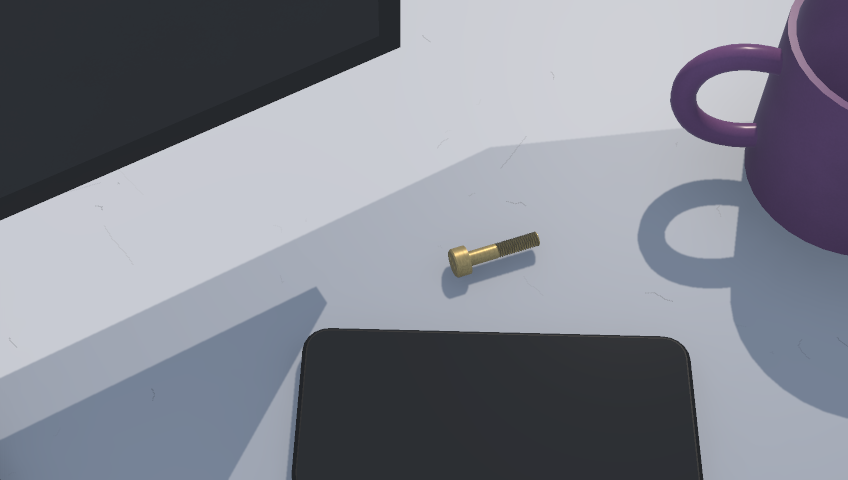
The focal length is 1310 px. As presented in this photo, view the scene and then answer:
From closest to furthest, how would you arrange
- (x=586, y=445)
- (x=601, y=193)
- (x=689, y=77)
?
(x=586, y=445)
(x=689, y=77)
(x=601, y=193)

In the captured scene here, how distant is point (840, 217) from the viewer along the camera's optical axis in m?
0.494

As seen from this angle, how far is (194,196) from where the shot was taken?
0.524 metres

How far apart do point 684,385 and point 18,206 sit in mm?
237

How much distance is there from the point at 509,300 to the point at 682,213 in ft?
0.268

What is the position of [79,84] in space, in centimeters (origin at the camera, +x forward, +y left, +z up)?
(40.2, 10.6, 4.8)

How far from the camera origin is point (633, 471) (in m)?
0.449

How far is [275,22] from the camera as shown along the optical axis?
428 mm

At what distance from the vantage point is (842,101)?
1.496ft

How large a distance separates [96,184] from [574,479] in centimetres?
22.5

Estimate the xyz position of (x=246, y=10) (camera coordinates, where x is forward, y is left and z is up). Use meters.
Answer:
(0.417, 0.056, 0.073)

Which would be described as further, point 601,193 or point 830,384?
point 601,193

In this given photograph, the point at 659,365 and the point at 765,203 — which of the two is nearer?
the point at 659,365

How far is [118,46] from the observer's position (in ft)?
1.308

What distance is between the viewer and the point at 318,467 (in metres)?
0.448

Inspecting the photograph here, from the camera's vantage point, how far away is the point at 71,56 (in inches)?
15.41

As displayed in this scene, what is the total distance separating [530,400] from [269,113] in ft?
0.567

